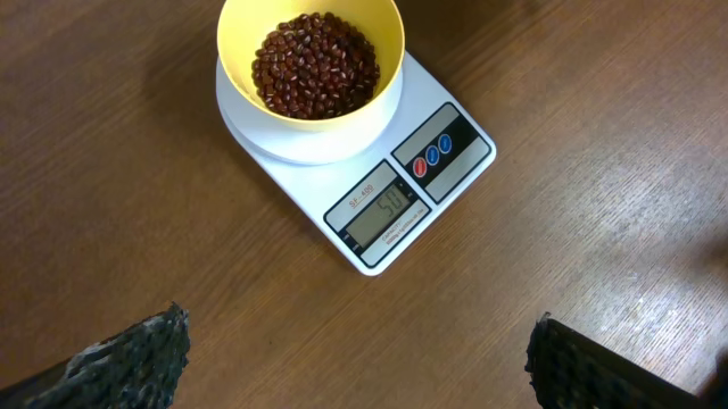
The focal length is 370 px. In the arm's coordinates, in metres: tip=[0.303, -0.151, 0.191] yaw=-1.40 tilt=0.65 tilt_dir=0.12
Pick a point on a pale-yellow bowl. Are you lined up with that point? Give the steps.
Pale-yellow bowl: at (251, 17)
Spot straight below the gripper: (353, 298)
Gap right in the image ≈ -0.074 m
Gap up in the image ≈ 0.192 m
Image right, in the arm's axes = (cos(yaw), sin(yaw)) = (cos(-1.40), sin(-1.40)) = (0.170, -0.985)
Image up, in the arm's axes = (-sin(yaw), cos(yaw)) = (0.985, 0.170)
Move = gap right × image right + gap up × image up = -0.074 × (0.170, -0.985) + 0.192 × (0.985, 0.170) = (0.177, 0.106) m
Target = tip + move = (0.303, -0.151) + (0.177, 0.106) = (0.480, -0.045) m
Length of the move = √(0.177² + 0.106²) = 0.206 m
Lined up (within 0.02 m)? 0.206 ≥ 0.02, so no
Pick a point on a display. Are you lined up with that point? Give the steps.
Display: at (390, 203)
Spot straight below the gripper: (353, 298)
Gap right in the image ≈ 0.028 m
Gap up in the image ≈ 0.072 m
Image right, in the arm's axes = (cos(yaw), sin(yaw)) = (cos(-1.40), sin(-1.40)) = (0.170, -0.985)
Image up, in the arm's axes = (-sin(yaw), cos(yaw)) = (0.985, 0.170)
Move = gap right × image right + gap up × image up = 0.028 × (0.170, -0.985) + 0.072 × (0.985, 0.170) = (0.076, -0.015) m
Target = tip + move = (0.303, -0.151) + (0.076, -0.015) = (0.379, -0.166) m
Length of the move = √(0.076² + (-0.015)²) = 0.077 m
Lined up (within 0.02 m)? 0.077 ≥ 0.02, so no
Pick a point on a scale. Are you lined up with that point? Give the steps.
Scale: at (372, 176)
Spot straight below the gripper: (353, 298)
Gap right in the image ≈ 0.013 m
Gap up in the image ≈ 0.092 m
Image right, in the arm's axes = (cos(yaw), sin(yaw)) = (cos(-1.40), sin(-1.40)) = (0.170, -0.985)
Image up, in the arm's axes = (-sin(yaw), cos(yaw)) = (0.985, 0.170)
Move = gap right × image right + gap up × image up = 0.013 × (0.170, -0.985) + 0.092 × (0.985, 0.170) = (0.093, 0.003) m
Target = tip + move = (0.303, -0.151) + (0.093, 0.003) = (0.396, -0.148) m
Length of the move = √(0.093² + 0.003²) = 0.093 m
Lined up (within 0.02 m)? 0.093 ≥ 0.02, so no
